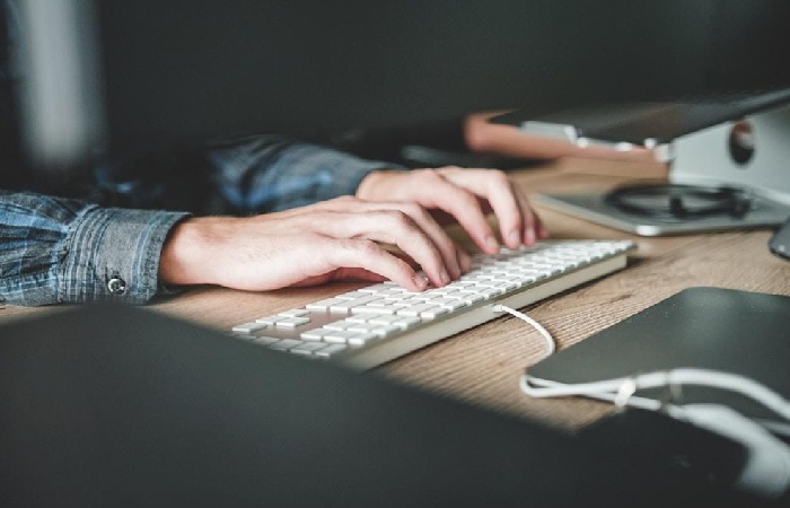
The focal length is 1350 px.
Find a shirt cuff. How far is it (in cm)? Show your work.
Pixel: (115, 255)
Endpoints: (58, 296), (182, 212)
Apparent span = √((182 − 58)² + (296 − 212)²) = 150 px
Physical span ≈ 8.8 cm
Distance = focal length × physical span ÷ apparent span = 1350 × 8.8 ÷ 150 = 79.2 cm
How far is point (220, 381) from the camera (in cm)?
47.8
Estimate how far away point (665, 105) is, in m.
0.970
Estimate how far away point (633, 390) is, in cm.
60.4
